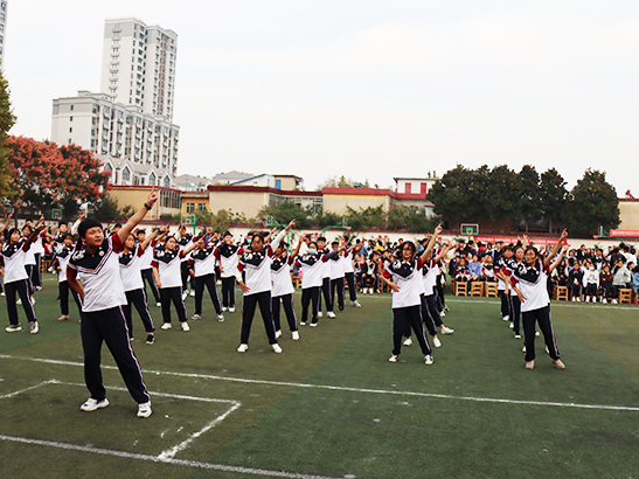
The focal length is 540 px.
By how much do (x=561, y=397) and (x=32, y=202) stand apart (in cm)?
4918

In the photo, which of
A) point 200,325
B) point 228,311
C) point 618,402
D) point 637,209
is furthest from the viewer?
point 637,209

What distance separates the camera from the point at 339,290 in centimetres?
1454

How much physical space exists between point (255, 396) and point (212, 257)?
6.47 m

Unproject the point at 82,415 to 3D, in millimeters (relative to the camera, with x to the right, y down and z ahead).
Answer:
(-2451, 1815, 5446)

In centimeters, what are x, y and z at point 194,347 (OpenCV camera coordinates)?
(-217, 187, 919)

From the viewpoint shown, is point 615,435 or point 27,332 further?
point 27,332

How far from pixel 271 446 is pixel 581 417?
11.5ft

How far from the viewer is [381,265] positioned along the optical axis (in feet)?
30.5

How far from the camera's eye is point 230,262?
13.4 metres

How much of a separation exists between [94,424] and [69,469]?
1.02m

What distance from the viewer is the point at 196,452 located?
15.1 feet

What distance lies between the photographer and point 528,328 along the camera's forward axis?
327 inches

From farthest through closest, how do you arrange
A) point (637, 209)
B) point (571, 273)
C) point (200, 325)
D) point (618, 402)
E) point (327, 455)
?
point (637, 209), point (571, 273), point (200, 325), point (618, 402), point (327, 455)

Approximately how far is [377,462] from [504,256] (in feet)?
25.4

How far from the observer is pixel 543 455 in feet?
15.8

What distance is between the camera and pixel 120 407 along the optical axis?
5759 mm

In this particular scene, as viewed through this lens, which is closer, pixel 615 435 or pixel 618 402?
pixel 615 435

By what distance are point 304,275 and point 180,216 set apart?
4204cm

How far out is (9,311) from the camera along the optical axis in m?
9.87

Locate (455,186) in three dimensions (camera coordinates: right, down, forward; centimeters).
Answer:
(1105, -434, 4423)

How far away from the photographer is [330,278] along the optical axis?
45.1 ft
